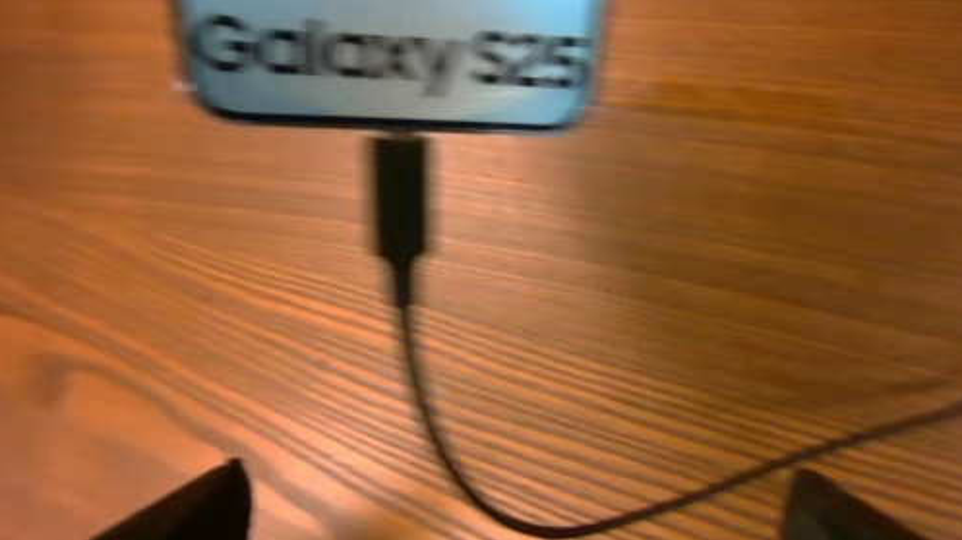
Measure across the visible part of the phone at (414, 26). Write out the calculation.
Physical size ≈ 6.6 cm
Edge pixels: (177, 26), (601, 26)
Size in pixels = 601 - 177 = 424 px
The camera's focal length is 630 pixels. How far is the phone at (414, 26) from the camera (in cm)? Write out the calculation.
Depth = focal length × physical size / size in pixels = 630 × 6.6 / 424 = 9.8 cm
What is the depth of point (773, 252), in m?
0.274
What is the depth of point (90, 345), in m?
0.462
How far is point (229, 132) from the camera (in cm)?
40.9
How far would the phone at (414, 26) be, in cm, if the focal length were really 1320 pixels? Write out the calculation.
Depth = focal length × physical size / size in pixels = 1320 × 6.6 / 424 = 20.5 cm
